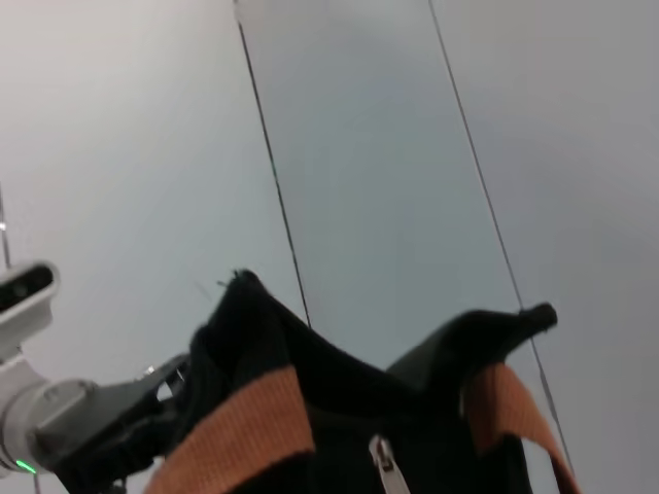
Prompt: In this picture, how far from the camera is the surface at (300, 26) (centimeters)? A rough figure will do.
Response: 96 cm

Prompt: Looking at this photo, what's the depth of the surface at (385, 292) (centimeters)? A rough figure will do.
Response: 85 cm

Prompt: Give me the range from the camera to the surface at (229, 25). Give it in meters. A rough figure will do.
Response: 1.10 m

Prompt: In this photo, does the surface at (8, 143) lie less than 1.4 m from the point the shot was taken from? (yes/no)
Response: yes

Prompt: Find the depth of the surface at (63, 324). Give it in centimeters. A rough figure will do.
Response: 82 cm

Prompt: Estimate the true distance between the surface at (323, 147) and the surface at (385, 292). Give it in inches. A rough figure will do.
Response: 10 in

